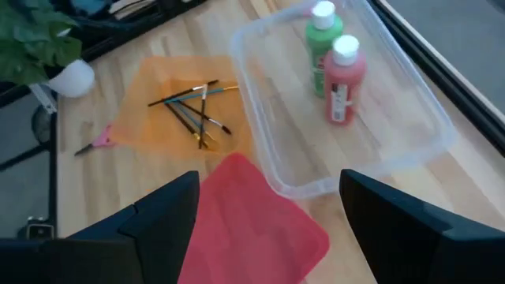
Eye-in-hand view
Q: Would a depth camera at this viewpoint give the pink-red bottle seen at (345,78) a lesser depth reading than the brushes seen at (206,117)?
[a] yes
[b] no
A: [a]
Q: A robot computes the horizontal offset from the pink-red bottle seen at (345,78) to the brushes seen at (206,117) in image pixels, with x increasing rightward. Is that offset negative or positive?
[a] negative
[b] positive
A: [a]
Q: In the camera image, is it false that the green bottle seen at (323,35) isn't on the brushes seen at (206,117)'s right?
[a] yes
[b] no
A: [a]
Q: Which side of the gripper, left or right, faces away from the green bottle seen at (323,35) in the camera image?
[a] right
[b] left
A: [b]
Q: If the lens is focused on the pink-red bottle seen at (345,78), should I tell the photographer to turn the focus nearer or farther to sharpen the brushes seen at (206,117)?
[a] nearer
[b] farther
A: [b]
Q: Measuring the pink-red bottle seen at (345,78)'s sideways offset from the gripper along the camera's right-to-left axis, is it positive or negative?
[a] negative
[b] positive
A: [a]
